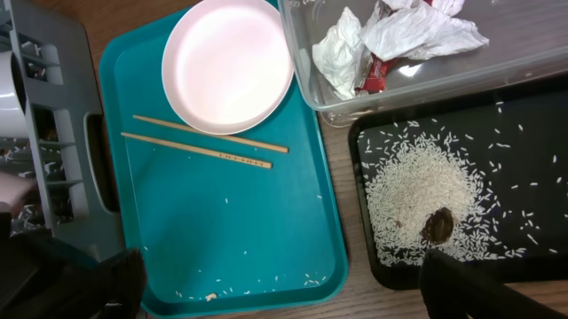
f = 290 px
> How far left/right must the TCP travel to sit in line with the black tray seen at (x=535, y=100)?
Right by 266 mm.
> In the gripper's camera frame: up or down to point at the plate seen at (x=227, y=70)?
Up.
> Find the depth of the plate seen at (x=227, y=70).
392 mm.
